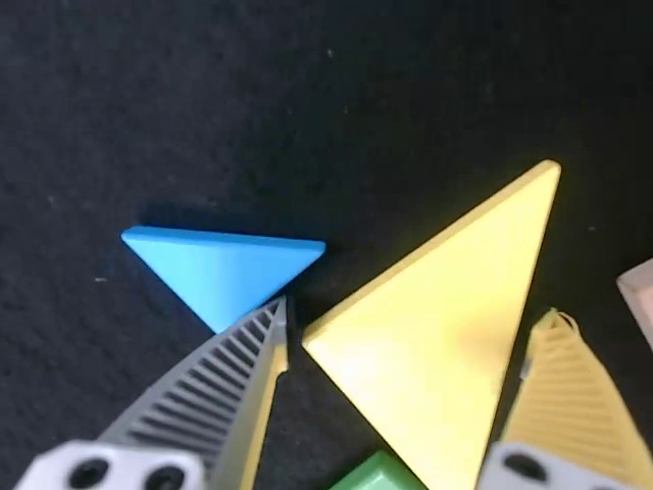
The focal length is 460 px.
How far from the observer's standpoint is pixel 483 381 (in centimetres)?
11.3

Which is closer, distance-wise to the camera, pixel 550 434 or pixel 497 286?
pixel 550 434

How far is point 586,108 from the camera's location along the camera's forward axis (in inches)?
3.57

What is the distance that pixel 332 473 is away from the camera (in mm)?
128

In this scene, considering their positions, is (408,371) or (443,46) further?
(408,371)

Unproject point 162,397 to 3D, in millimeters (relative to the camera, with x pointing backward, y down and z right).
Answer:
(-87, 30, -29)

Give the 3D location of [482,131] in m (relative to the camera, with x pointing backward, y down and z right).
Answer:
(-0.094, -0.022, 0.034)

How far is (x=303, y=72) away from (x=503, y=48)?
0.039 meters

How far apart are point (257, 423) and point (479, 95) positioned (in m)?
0.078

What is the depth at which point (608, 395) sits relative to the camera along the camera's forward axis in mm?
87

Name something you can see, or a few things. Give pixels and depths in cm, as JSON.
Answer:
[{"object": "large yellow triangle", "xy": [444, 327], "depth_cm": 10.8}, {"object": "light blue triangle", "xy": [219, 270], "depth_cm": 10.3}]

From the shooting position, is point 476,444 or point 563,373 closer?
point 563,373

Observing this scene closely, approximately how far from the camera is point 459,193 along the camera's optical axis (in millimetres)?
99

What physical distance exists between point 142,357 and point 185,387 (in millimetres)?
36

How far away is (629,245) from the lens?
99 millimetres

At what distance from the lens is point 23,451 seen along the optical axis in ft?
0.453

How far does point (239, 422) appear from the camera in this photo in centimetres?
8.4

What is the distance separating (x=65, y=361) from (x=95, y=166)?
0.182 feet
